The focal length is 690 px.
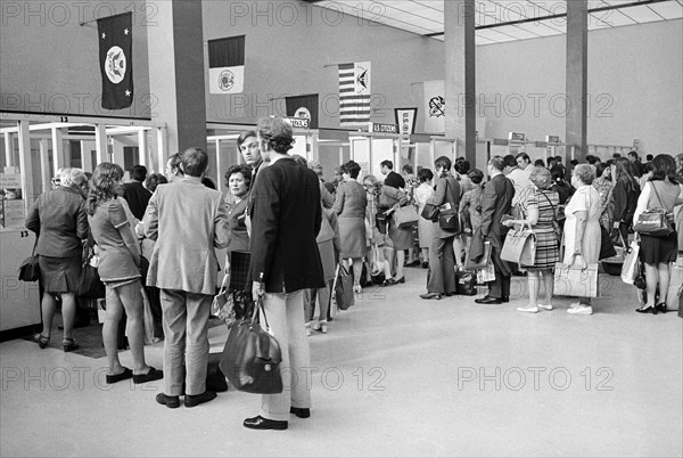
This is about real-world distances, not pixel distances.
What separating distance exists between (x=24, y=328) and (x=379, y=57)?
48.5 ft

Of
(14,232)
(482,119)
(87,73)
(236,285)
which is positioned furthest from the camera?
(482,119)

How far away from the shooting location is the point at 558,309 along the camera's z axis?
7102 millimetres

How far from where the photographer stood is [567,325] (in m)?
6.38

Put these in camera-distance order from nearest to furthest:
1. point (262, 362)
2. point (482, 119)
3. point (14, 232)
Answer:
point (262, 362) < point (14, 232) < point (482, 119)

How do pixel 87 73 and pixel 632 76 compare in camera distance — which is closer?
pixel 87 73

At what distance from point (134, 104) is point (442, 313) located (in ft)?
26.8

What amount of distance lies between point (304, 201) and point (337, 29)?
14715 millimetres

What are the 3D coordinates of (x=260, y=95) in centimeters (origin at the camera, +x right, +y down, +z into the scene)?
(-183, -301, 1546)

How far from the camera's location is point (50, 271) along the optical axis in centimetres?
566

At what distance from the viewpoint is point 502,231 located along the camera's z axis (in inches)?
283

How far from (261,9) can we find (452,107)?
224 inches

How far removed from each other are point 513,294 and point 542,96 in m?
15.0

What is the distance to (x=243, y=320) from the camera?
379 centimetres

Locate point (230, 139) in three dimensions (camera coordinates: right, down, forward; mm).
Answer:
(-1557, -1253, 9641)

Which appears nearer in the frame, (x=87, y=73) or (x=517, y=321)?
(x=517, y=321)

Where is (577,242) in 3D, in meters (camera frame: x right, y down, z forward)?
(2.28, 0.13, 6.64)

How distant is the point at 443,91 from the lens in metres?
13.9

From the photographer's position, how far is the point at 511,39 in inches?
855

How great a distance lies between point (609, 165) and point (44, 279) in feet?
29.5

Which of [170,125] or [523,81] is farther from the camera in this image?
[523,81]

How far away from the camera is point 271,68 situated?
15.8 meters

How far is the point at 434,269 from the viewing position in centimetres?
773
